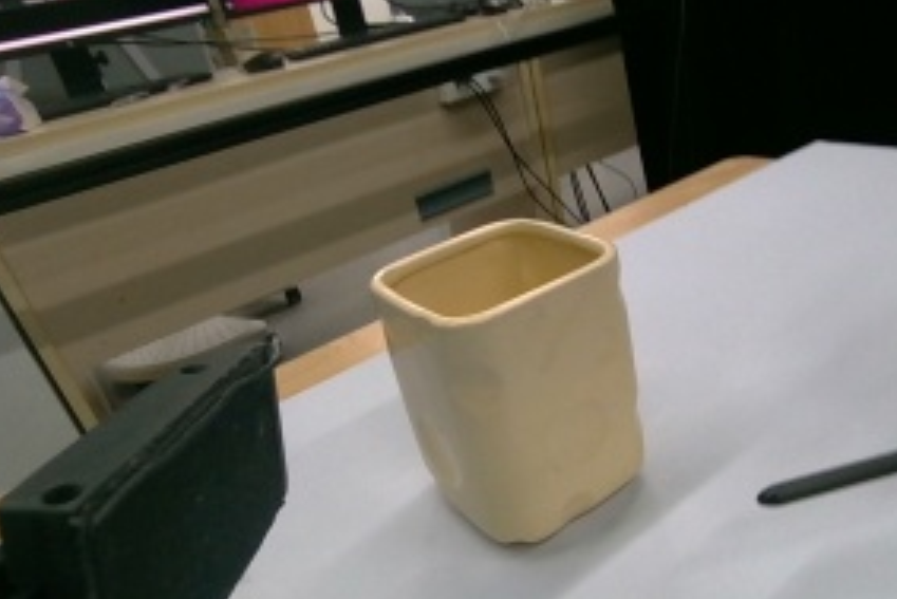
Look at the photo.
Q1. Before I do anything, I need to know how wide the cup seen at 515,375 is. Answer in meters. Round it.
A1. I'd put it at 0.09 meters.

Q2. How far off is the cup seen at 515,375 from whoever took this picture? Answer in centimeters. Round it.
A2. Approximately 24 centimeters.

